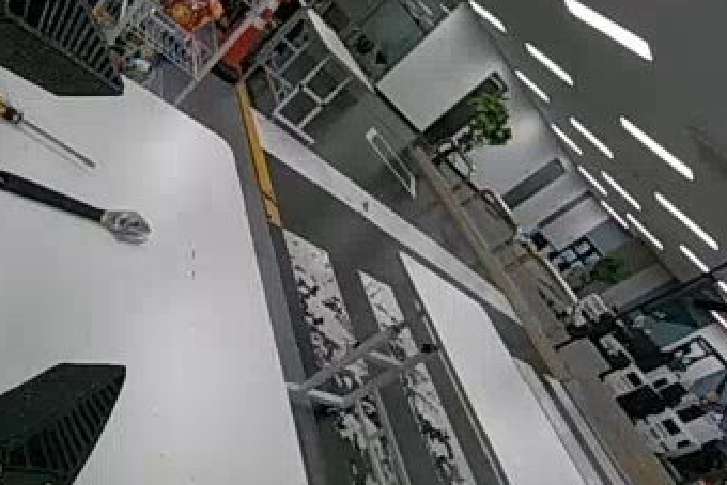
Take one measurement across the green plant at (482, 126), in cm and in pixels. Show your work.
Physical size ≈ 71.4 cm
Endpoints: (477, 98), (486, 144)
Apparent size = √((486 − 477)² + (144 − 98)²) = 47 px
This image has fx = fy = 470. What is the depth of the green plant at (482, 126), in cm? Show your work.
Depth = focal length × physical size / apparent size = 470 × 71.4 / 47 = 714.0 cm
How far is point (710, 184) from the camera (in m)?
5.02
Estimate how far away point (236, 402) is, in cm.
55.3
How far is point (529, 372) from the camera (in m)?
4.74
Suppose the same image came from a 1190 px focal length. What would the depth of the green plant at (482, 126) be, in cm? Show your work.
Depth = focal length × physical size / apparent size = 1190 × 71.4 / 47 = 1807.8 cm
